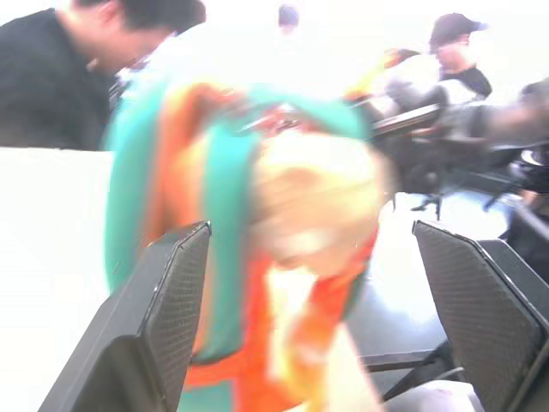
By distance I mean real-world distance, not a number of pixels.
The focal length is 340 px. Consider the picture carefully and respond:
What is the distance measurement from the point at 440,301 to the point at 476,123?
28.1 cm

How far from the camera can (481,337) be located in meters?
0.073

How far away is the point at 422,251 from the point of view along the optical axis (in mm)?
106

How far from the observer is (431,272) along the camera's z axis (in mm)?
100

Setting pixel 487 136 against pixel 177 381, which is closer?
pixel 177 381

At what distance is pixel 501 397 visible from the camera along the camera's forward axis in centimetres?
6.6

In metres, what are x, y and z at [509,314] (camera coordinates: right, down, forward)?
(0.045, 0.021, 0.064)

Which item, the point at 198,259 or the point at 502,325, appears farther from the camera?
the point at 198,259

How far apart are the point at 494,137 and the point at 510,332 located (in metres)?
0.313

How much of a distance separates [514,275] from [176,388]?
0.244ft

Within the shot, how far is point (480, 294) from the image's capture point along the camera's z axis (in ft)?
0.239

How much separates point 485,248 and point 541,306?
0.017m

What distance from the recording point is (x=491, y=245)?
76mm

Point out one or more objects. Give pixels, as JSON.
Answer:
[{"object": "person", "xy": [60, 77]}, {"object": "backpack", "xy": [137, 172]}]

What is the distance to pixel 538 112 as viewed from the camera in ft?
0.986

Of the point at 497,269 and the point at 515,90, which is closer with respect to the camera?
the point at 497,269

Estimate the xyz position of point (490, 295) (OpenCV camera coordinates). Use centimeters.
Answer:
(4.5, 1.8, 7.0)

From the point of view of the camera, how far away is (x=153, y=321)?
61mm
